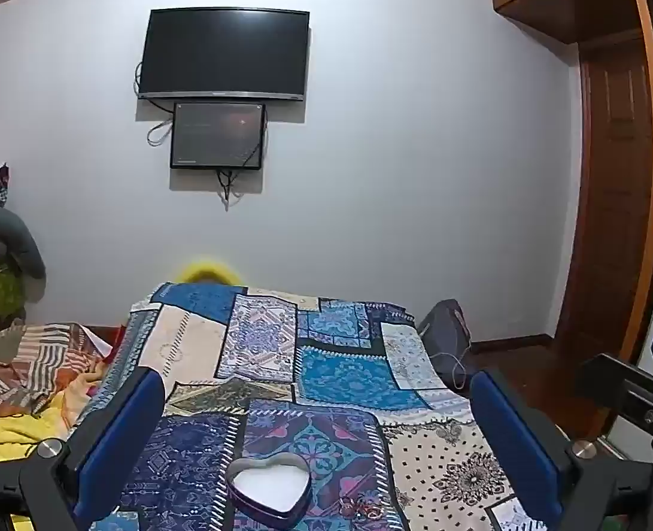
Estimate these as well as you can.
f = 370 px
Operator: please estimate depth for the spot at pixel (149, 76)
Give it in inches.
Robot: 51.1 in
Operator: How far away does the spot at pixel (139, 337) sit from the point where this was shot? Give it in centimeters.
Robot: 72.6 cm
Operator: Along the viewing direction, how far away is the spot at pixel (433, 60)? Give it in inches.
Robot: 62.9 in
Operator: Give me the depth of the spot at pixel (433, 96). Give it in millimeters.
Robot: 1644 mm
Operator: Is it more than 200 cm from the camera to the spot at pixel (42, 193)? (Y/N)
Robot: N
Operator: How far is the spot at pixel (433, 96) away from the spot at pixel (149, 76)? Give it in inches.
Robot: 52.5 in
